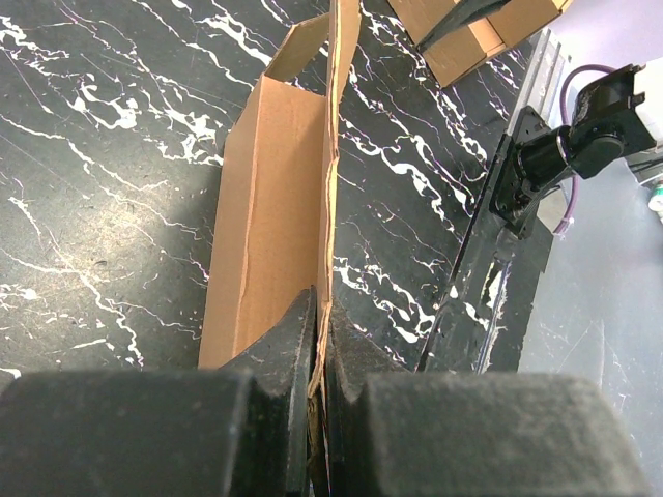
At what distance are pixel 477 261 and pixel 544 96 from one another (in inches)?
13.22

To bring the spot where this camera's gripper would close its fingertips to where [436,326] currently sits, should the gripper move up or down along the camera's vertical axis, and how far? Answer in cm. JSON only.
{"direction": "down", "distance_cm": 5.5}

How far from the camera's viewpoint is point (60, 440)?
30 millimetres

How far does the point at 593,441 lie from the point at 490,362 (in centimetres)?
43.2

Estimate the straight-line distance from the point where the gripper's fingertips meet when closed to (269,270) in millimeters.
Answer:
74

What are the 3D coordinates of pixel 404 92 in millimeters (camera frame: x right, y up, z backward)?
(89, 175, -446)

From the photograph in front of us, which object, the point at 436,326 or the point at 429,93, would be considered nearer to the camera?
the point at 436,326

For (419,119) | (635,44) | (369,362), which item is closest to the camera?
(369,362)

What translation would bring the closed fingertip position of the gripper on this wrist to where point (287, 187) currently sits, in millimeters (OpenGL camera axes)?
(-19, 55, -83)

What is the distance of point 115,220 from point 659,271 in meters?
0.82

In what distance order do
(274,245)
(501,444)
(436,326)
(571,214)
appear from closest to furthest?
(501,444)
(274,245)
(436,326)
(571,214)

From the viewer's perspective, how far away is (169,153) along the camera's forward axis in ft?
0.98

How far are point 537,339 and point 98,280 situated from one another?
17.89 inches

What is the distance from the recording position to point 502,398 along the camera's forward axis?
0.105 feet

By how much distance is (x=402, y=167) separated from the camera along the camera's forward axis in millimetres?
419

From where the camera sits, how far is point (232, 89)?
338 mm

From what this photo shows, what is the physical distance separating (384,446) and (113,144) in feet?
1.00

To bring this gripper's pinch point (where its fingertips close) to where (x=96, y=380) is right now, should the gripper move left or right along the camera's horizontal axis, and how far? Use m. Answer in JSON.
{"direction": "left", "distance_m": 0.017}

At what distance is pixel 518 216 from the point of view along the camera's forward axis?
1.611 ft

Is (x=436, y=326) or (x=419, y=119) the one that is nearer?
(x=436, y=326)

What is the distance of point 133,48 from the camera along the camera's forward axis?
302 millimetres

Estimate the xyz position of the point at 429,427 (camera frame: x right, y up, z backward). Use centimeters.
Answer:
(0.8, -1.3, -3.1)

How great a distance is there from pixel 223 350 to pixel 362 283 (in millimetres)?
165

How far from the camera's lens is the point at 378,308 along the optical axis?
0.36 metres

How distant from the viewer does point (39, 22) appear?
273 mm

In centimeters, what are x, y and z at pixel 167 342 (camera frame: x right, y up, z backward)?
(-10.5, -6.1, -27.0)

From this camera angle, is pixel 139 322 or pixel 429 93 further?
pixel 429 93
